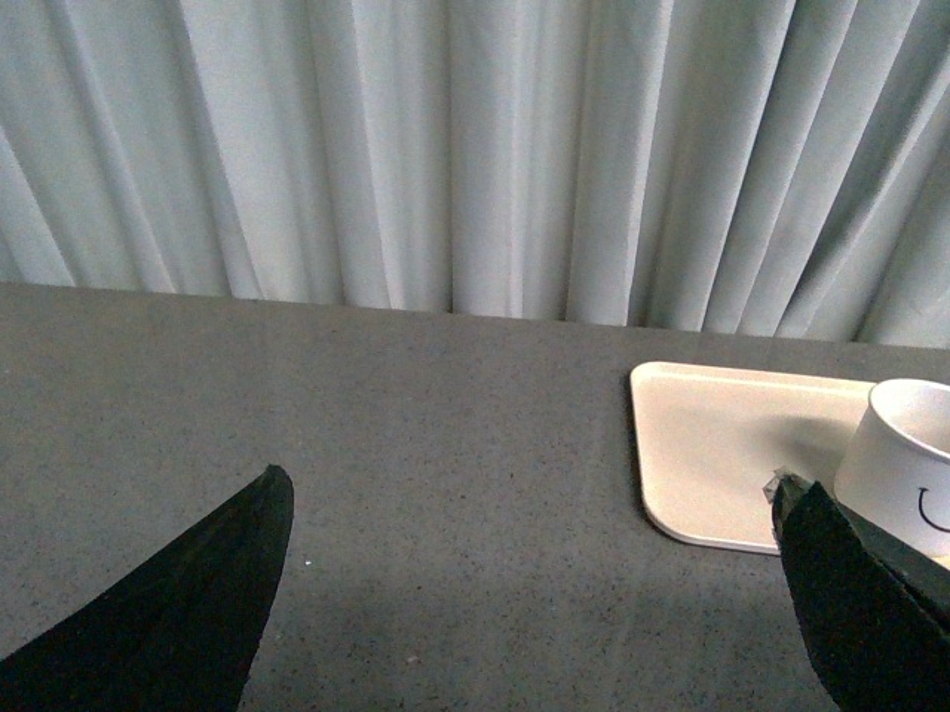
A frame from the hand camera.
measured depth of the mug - 37.3 cm.
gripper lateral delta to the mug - Right: 25.8 cm.
